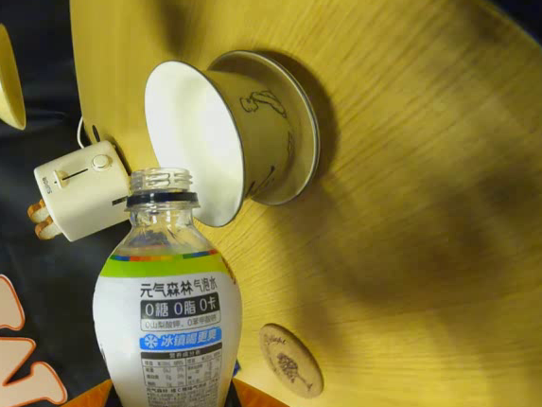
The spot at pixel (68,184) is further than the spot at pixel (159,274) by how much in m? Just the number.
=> 0.318
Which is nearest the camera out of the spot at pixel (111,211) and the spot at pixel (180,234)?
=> spot at pixel (180,234)
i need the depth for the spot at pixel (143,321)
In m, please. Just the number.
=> 0.077
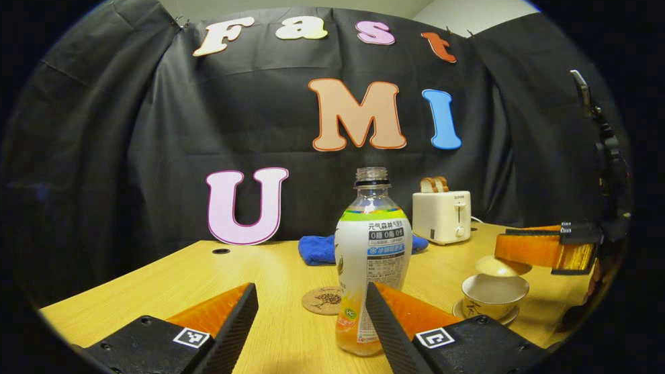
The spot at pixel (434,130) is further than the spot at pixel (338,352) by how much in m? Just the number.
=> 0.634
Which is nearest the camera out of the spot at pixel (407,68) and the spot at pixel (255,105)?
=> spot at pixel (255,105)
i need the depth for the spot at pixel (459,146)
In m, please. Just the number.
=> 0.798
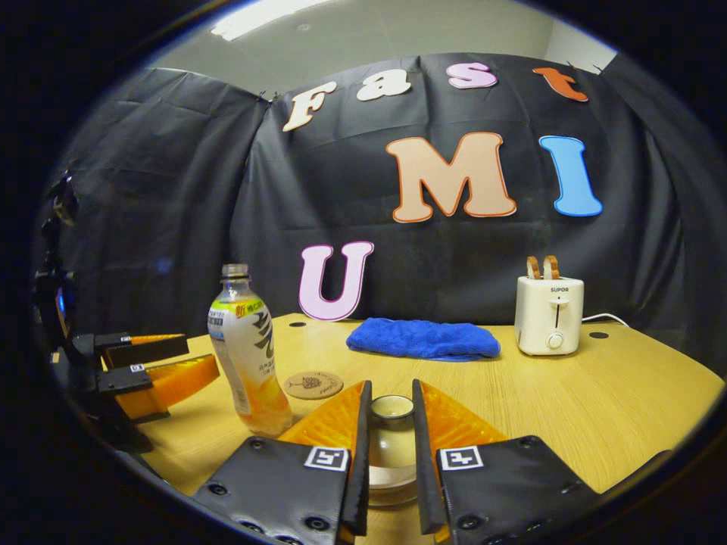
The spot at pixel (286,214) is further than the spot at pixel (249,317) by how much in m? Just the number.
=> 0.741
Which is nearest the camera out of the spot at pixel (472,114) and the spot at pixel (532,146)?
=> spot at pixel (532,146)
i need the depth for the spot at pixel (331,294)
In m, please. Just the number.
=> 0.853
